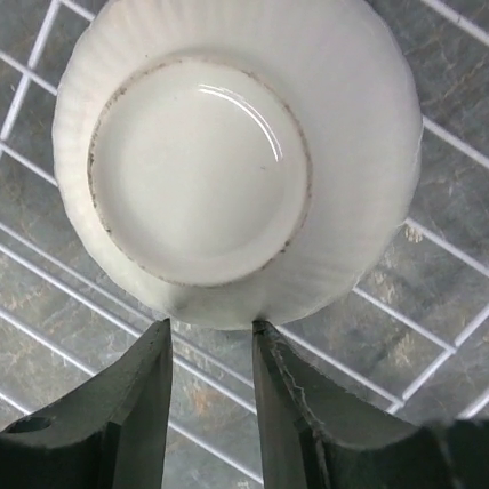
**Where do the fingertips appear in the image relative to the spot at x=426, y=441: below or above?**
above

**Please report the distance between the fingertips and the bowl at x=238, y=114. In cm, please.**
6.5

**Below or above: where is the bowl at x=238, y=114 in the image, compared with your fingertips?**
above

